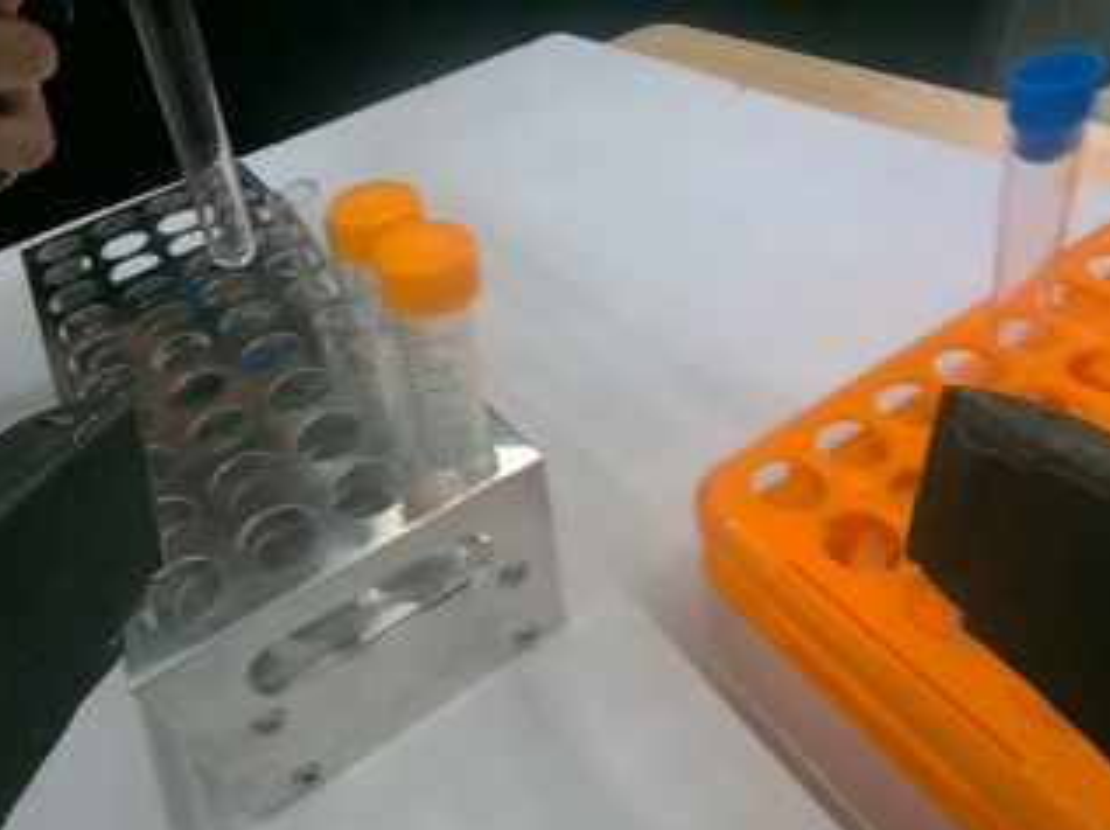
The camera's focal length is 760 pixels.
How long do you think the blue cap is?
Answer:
Roughly 22 mm.
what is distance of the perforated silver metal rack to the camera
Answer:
Roughly 170 mm.
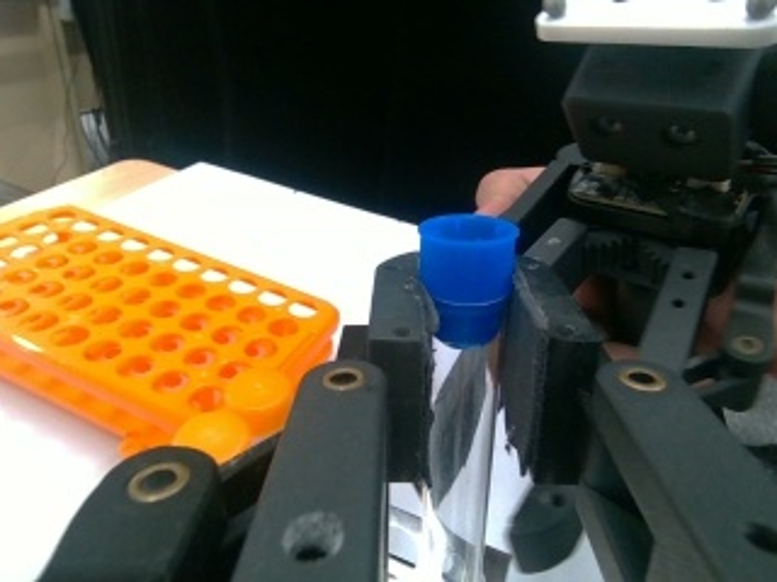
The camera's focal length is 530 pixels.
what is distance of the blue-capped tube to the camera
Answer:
Roughly 100 mm.
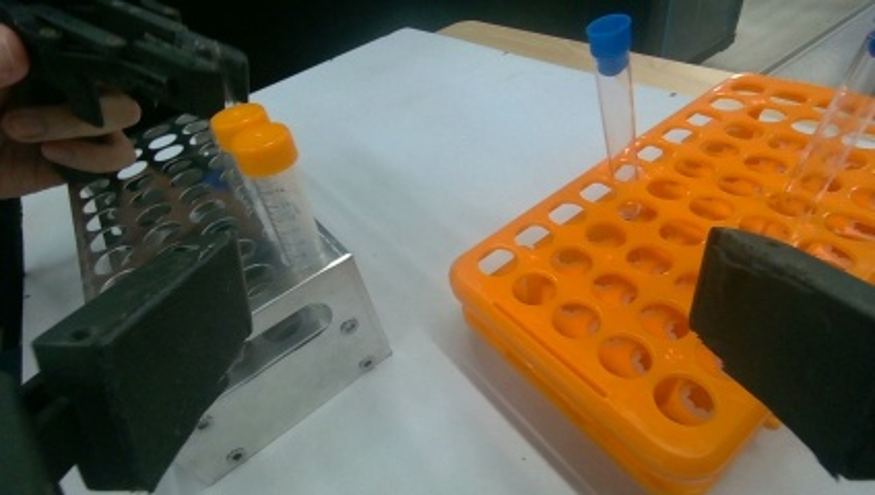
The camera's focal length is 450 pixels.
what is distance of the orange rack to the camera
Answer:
Roughly 185 mm.
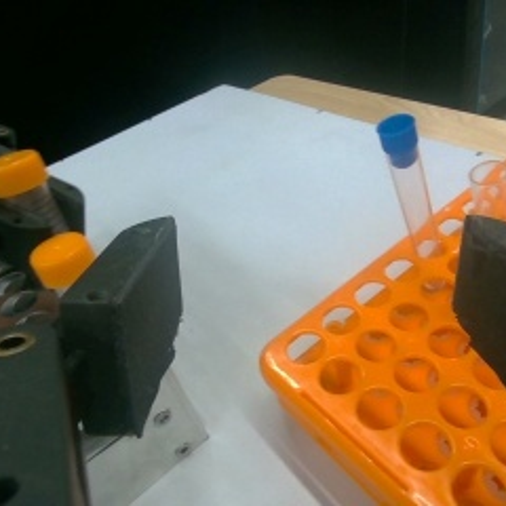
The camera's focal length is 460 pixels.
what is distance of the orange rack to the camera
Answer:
Roughly 192 mm.
